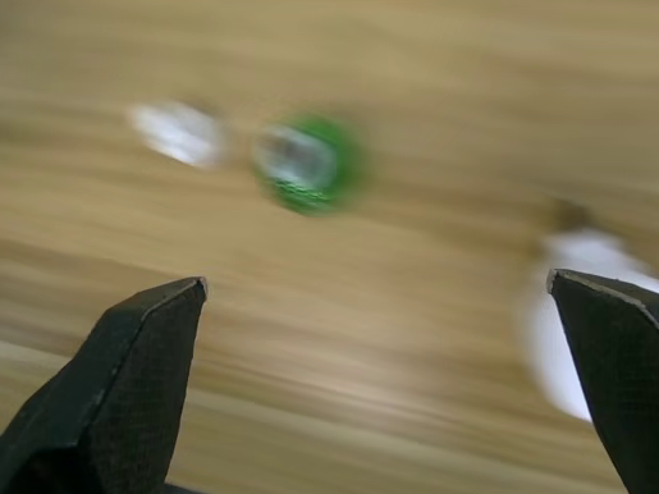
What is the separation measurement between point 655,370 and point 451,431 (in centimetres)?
17.8

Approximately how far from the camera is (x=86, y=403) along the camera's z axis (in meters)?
0.060

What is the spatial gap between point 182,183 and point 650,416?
0.750 ft

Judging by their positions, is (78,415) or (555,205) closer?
(78,415)

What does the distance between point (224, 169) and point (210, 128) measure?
2.1cm

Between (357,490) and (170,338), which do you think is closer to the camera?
(170,338)

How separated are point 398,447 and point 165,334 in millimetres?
188

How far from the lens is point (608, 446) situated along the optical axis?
3.26 inches

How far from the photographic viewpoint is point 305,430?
249mm

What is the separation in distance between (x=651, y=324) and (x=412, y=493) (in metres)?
0.200

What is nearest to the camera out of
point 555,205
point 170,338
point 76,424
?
point 76,424

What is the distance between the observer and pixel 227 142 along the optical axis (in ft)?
0.819

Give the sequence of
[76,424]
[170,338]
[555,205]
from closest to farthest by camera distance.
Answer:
[76,424] < [170,338] < [555,205]

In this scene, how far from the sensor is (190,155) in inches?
9.44

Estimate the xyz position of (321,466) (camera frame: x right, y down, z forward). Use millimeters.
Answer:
(-4, 109, 247)

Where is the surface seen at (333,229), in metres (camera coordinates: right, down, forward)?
(0.002, -0.008, 0.242)

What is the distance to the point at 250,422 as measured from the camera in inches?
9.97

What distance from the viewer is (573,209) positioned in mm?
218

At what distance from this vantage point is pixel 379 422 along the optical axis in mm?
241

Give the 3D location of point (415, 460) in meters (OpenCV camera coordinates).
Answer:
(0.041, 0.102, 0.238)

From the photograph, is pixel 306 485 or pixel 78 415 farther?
pixel 306 485

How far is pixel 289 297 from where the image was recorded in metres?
0.248

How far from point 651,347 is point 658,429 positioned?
11mm
